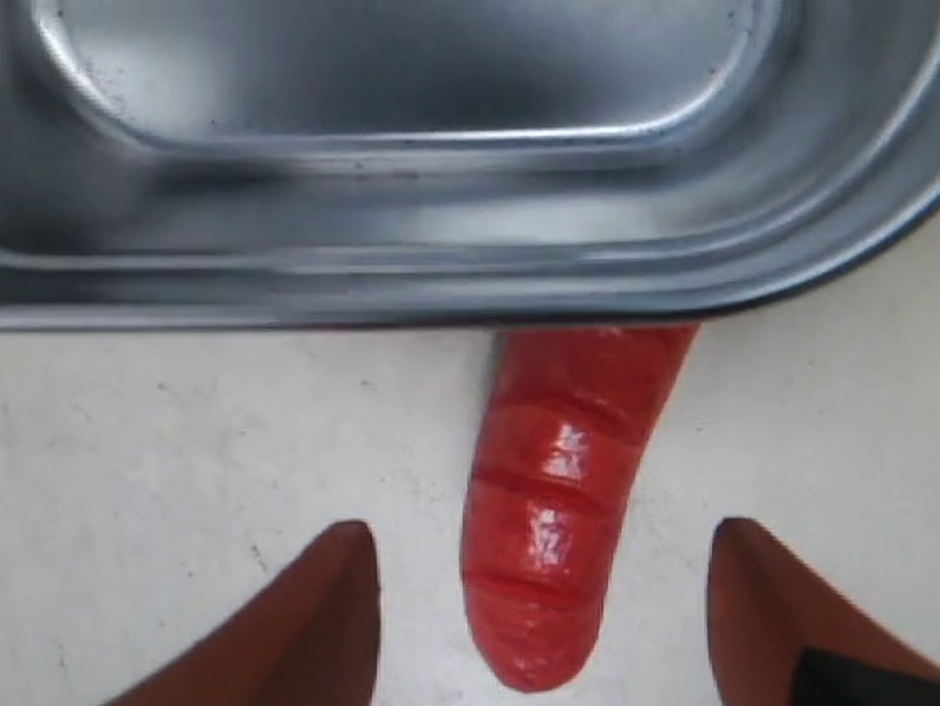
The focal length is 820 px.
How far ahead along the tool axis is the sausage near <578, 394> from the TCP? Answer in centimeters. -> 1.2 cm.
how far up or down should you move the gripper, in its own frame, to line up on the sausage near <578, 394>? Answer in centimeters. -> Up: 2.5 cm.
